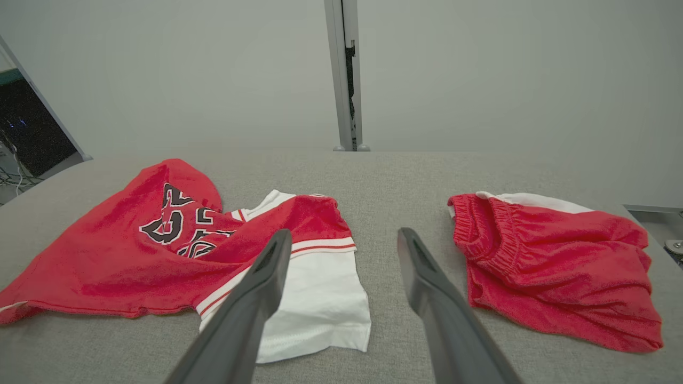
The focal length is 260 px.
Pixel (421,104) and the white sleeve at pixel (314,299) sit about 60.7 centimeters from each other.
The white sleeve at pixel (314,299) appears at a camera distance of 21.3 centimeters.
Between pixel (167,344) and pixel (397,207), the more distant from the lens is pixel (397,207).
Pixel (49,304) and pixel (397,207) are 39.0 centimeters apart.
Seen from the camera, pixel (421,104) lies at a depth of 67.9 centimeters.
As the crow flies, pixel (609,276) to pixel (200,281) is 34.9 centimeters.
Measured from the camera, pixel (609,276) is 19.4 centimeters away.
